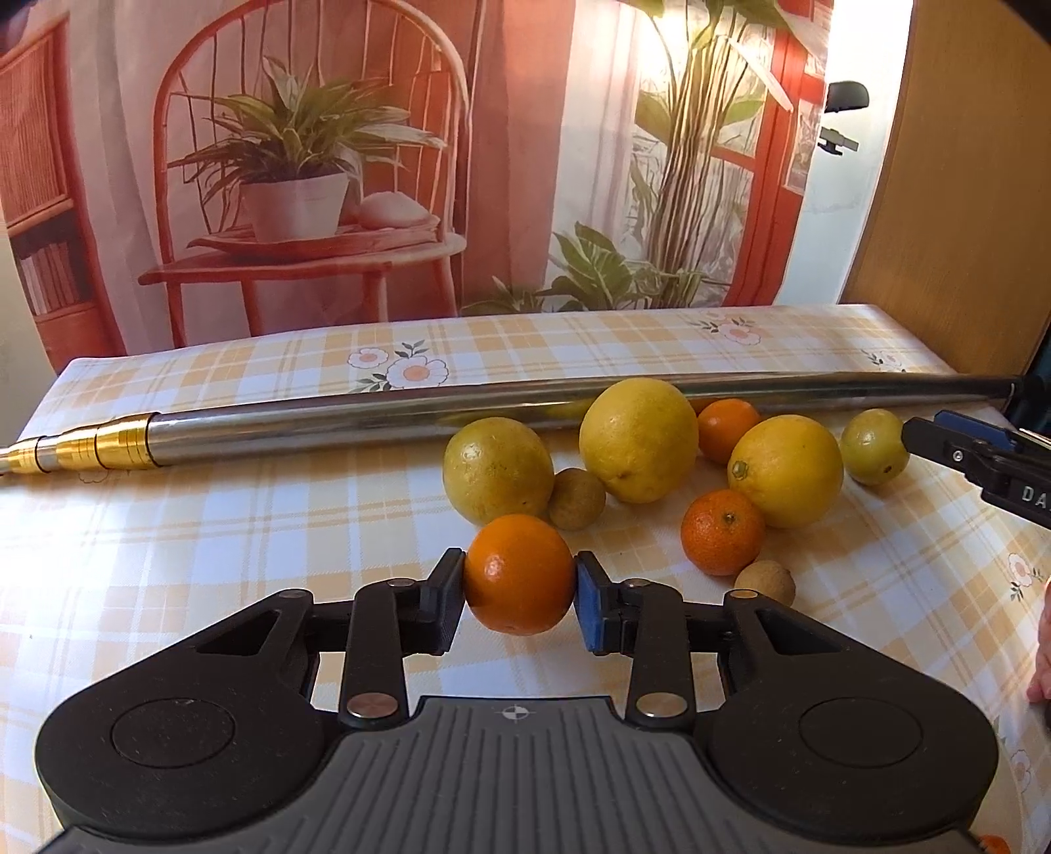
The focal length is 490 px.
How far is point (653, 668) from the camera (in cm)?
7.0
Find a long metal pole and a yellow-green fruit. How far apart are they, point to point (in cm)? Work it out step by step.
Long metal pole: pixel (151, 440), depth: about 20.6 cm
Yellow-green fruit: pixel (640, 428), depth: about 20.2 cm
Offset in the image plane: about 24.3 cm
Depth offset = 20.6 - 20.2 = 0.4 cm
Total distance = sqrt(offset in the image plane^2 + depth offset^2) = sqrt(24.3^2 + 0.4^2) = 24.3 cm
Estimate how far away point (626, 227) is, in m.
0.609
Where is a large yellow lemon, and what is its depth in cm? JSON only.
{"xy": [786, 464], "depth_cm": 19.3}
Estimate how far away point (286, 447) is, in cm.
22.7
